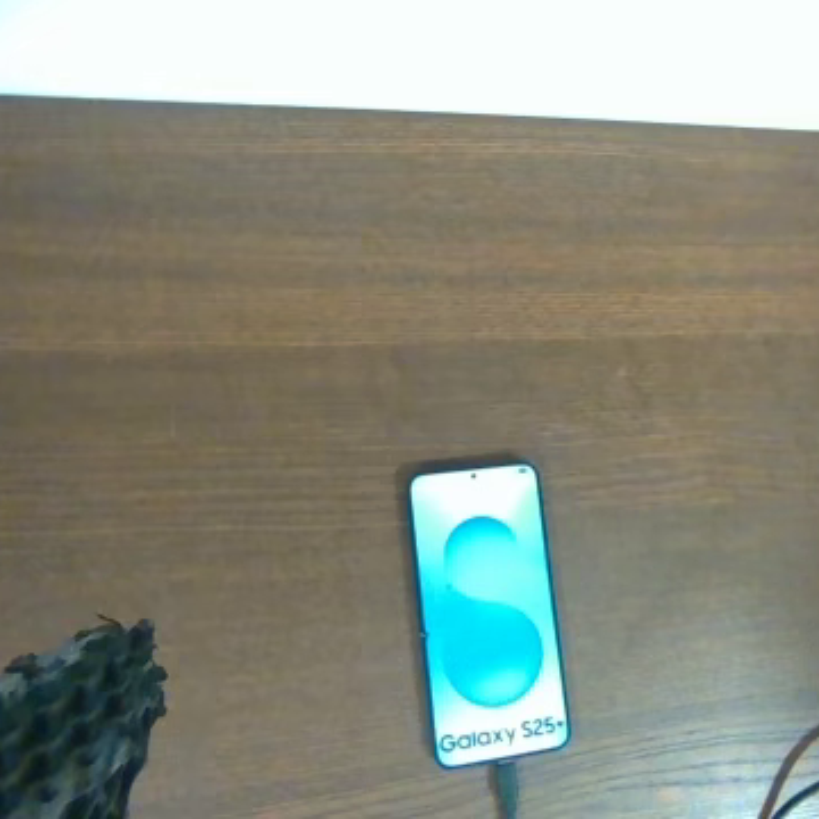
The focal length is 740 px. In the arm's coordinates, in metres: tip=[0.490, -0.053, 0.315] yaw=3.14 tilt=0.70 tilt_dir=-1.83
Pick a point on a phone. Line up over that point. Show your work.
Phone: pixel (478, 526)
Where the gripper would land: (385, 593)
Gap right in the picture ≈ 0.049 m
Gap up in the picture ≈ 0.036 m
Picture right, in the arm's axes = (cos(yaw), sin(yaw)) = (cos(3.14), sin(3.14)) = (-1.000, 0.002)
Picture up, in the arm's axes = (-sin(yaw), cos(yaw)) = (-0.002, -1.000)
Move = gap right × picture right + gap up × picture up = 0.049 × (-1.000, 0.002) + 0.036 × (-0.002, -1.000) = (-0.049, -0.036) m
Goal = tip + move = (0.490, -0.053) + (-0.049, -0.036) = (0.441, -0.089) m
Length of the move = √((-0.049)² + (-0.036)²) = 0.061 m
Lined up before the move (within 0.02 m)? 0.061 ≥ 0.02, so no
